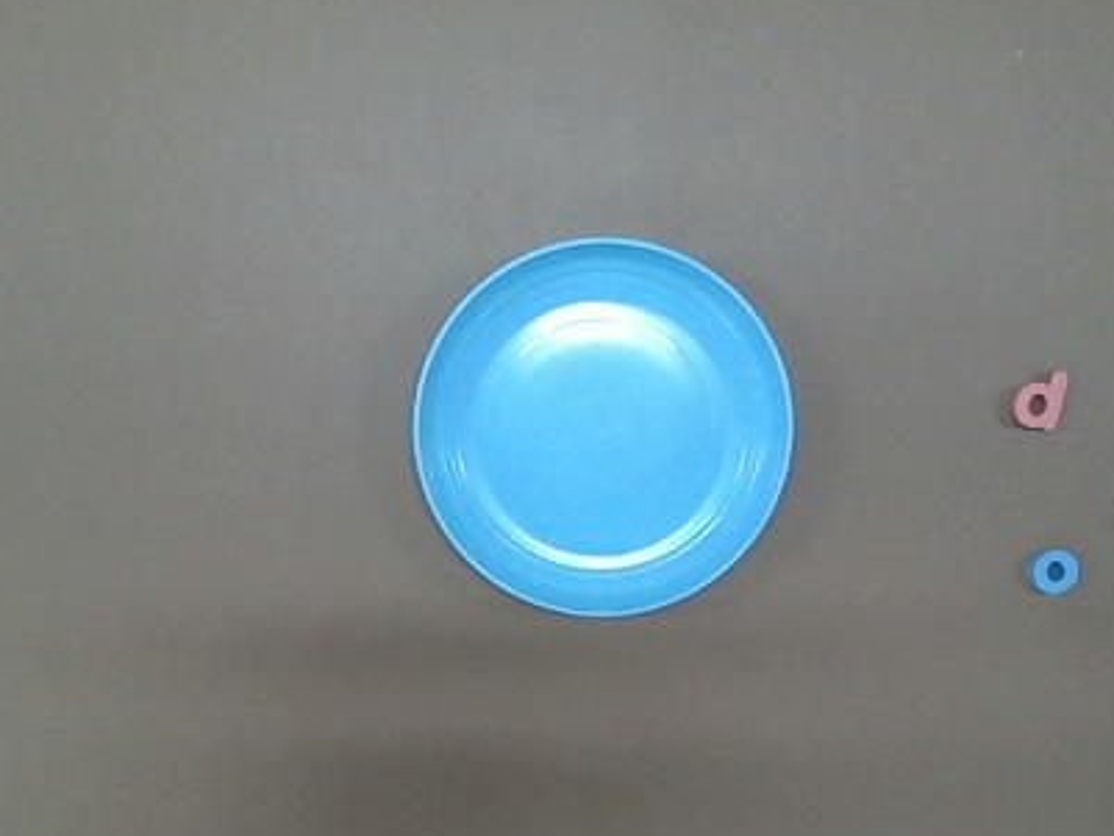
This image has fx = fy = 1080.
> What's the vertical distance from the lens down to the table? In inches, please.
It's 23.1 inches up.
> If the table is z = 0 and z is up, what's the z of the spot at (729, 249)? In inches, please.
Its height is 0.0 inches.
